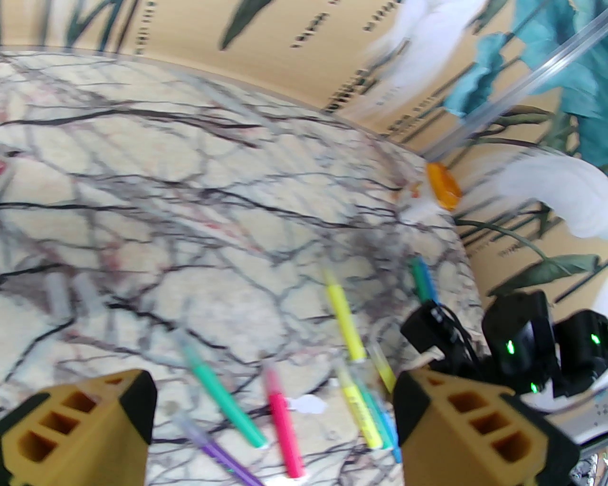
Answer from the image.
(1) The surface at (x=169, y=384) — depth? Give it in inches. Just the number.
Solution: 8.8
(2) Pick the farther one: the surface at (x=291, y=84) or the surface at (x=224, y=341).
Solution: surface at (x=291, y=84)
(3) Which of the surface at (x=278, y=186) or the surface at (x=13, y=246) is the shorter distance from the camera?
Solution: surface at (x=13, y=246)
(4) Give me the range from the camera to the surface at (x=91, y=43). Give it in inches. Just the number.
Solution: 12.6
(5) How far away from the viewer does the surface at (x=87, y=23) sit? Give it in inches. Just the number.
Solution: 11.4
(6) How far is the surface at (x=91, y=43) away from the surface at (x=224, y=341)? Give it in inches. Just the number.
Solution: 16.7
